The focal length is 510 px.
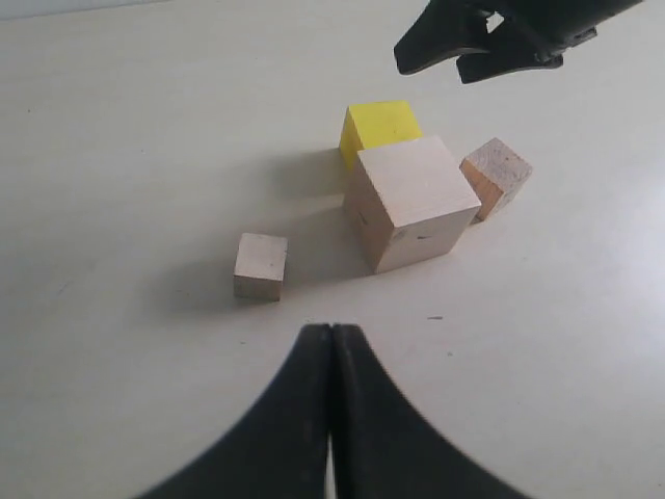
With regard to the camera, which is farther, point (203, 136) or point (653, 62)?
point (653, 62)

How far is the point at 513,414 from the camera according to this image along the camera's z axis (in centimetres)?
40.4

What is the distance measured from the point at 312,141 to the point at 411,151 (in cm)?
13.3

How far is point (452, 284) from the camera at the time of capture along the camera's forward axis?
46.0 cm

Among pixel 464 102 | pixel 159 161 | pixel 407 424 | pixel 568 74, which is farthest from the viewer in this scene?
pixel 568 74

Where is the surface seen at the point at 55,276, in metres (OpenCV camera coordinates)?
(-0.222, 0.040, 0.418)

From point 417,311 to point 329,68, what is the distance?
0.309m

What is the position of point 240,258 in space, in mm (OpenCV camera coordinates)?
(-71, 25, 402)

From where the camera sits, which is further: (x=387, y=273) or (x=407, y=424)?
(x=387, y=273)

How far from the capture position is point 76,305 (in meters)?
0.406

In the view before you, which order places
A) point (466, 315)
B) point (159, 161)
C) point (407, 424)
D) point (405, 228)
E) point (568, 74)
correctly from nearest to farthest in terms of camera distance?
point (407, 424) → point (405, 228) → point (466, 315) → point (159, 161) → point (568, 74)

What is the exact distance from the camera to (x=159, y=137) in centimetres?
50.8

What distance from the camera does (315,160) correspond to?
518mm

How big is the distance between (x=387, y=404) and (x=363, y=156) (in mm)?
352

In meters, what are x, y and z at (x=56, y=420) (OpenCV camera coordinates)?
(-0.191, 0.135, 0.361)

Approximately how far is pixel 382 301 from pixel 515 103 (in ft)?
1.037

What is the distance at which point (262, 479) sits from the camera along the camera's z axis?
6.1cm

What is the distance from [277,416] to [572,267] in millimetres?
473

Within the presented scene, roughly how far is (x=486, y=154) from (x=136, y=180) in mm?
328

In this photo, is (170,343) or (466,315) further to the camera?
(466,315)

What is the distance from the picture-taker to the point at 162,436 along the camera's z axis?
14.30 inches

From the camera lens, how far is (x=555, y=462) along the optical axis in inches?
15.29

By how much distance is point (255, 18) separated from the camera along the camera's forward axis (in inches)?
24.68
